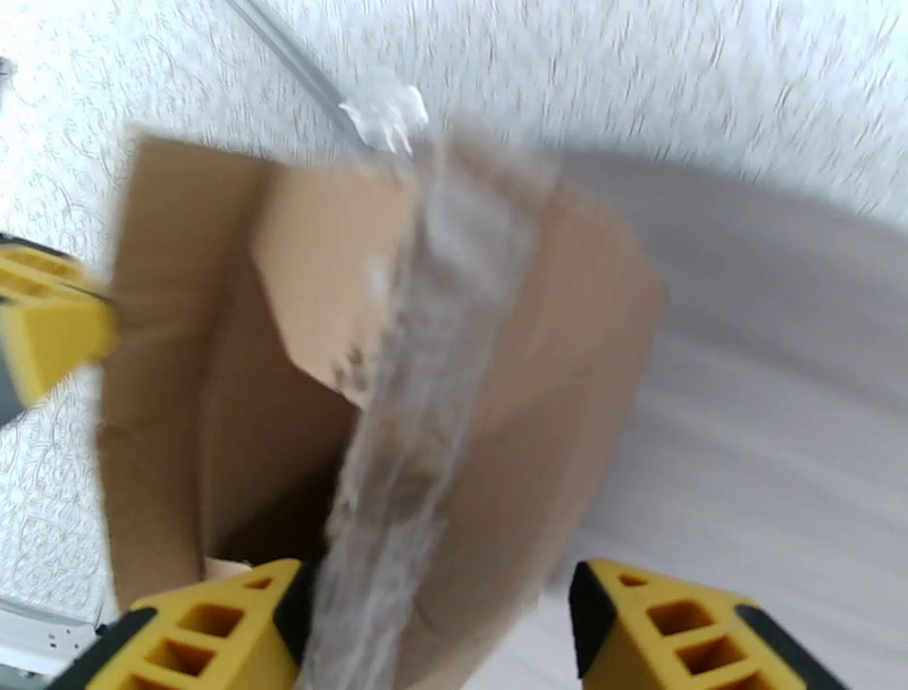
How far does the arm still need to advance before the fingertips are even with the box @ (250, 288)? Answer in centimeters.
Only counting the approach direction, the box @ (250, 288) is forward of the fingertip plane by 10.1 centimeters.
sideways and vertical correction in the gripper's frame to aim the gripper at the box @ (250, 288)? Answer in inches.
The sideways and vertical offset from the gripper's axis to the box @ (250, 288) is 3.0 inches left and 1.1 inches up.
